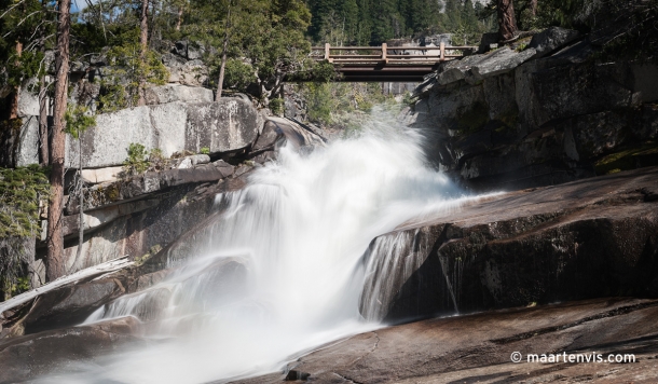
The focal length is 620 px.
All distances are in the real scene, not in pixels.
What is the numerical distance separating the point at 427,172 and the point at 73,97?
46.4 feet

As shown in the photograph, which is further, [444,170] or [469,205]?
[444,170]

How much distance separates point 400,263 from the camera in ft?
38.5

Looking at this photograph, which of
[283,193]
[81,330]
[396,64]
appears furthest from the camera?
[396,64]

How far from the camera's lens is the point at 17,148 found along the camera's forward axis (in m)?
21.4

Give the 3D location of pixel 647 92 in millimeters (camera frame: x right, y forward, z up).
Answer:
(7590, 14844, 2376)

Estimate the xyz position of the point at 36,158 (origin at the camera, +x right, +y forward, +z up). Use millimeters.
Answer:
(-10086, 21469, 1170)

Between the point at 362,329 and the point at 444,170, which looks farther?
the point at 444,170

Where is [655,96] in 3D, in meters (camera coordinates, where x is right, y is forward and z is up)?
(7.74, 14.78, 2.26)

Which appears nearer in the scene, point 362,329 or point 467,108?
point 362,329

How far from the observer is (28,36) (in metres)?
21.6

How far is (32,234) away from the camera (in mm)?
18625

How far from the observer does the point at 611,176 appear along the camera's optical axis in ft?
39.1

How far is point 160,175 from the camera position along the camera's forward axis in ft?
66.3

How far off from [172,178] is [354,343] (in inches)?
475

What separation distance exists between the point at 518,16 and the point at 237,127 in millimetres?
12293

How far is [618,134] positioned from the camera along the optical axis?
14922mm

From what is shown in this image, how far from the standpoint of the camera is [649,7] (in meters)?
11.8

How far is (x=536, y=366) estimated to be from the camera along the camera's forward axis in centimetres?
641

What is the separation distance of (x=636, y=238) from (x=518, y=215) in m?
2.06

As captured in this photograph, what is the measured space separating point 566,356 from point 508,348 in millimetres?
1227

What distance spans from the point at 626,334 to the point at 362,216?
1134 centimetres

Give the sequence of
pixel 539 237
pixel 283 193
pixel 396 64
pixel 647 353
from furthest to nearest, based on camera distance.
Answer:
pixel 396 64 → pixel 283 193 → pixel 539 237 → pixel 647 353
